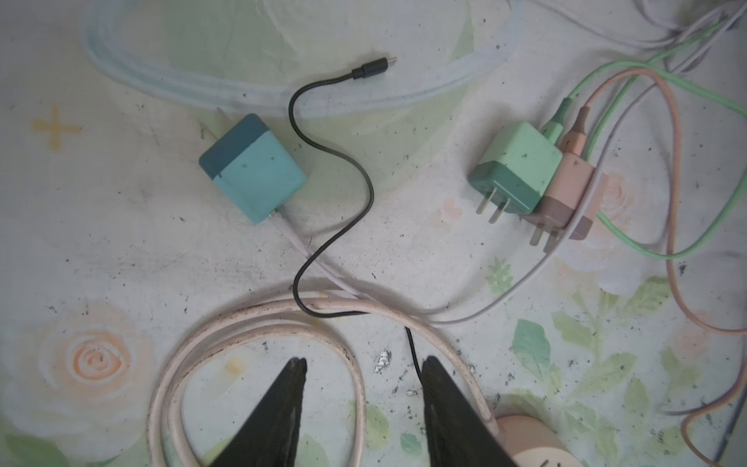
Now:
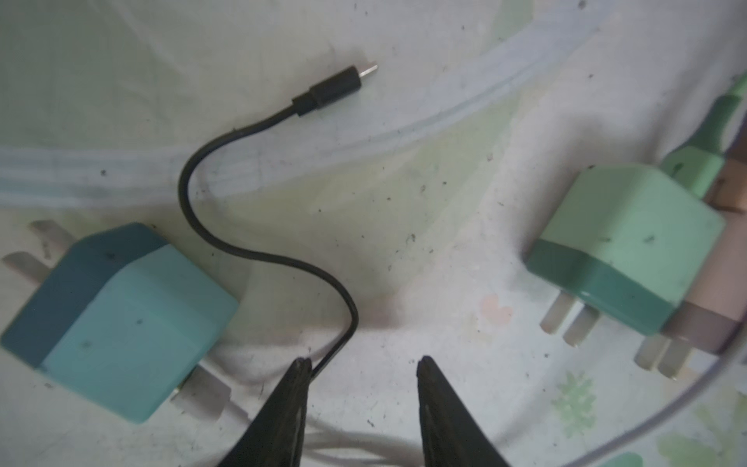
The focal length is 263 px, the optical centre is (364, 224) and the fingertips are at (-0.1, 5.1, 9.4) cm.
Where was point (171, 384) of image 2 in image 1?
[273, 206]
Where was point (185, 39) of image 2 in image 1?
[300, 34]
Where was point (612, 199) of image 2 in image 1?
[508, 136]
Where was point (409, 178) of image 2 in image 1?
[407, 123]
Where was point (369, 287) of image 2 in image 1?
[381, 183]
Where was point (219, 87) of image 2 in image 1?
[313, 59]
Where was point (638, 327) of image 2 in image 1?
[522, 205]
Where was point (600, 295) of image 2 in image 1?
[501, 183]
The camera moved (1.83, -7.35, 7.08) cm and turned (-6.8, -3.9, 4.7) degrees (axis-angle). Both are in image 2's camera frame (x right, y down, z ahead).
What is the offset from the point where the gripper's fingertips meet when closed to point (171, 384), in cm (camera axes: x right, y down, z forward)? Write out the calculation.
In image 1: (273, 206)
Lens distortion: small
Without the rotation = (273, 206) rotated by (6.8, 3.9, -4.7) degrees = (289, 182)
Shift in y = 182 - 384 = -202 px
Pixels from centre = 182 - 224 = -42 px
Depth = (focal length × move down - pixels from centre × move ahead) / shift = (263 × (-7.35) - (-42) × 7.08) / (-202) = (-1933.05 - (-297.36)) / (-202) = -1635.69 / (-202) = 8.1 cm
Right of the camera ≈ -5.9 cm
Down from the camera ≈ 4.6 cm
Offset = (right, down, depth) - fingertips = (-5.9, 4.6, 8.1) - (-0.1, 5.1, 9.4) = (-5.8, -0.5, -1.3) cm
If I closed now, would that point be between the fingertips? no
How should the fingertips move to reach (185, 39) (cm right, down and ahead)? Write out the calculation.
In image 1: (300, 34)
Lens distortion: small
Without the rotation = (300, 34) rotated by (6.8, 3.9, -4.7) degrees = (295, -8)
Shift in x = 295 - 185 = 110 px
Pixels from centre = 295 - 364 = -69 px
Depth = (focal length × move right - pixels from centre × move ahead) / shift = (263 × 1.83 - (-69) × 7.08) / 110 = (481.29 - (-488.52)) / 110 = 969.81 / 110 = 8.8 cm
Right of the camera ≈ -6.0 cm
Down from the camera ≈ -5.8 cm
Offset = (right, down, depth) - fingertips = (-6.0, -5.8, 8.8) - (-0.1, 5.1, 9.4) = (-5.9, -10.9, -0.6) cm
If I closed now, would that point be between the fingertips? no
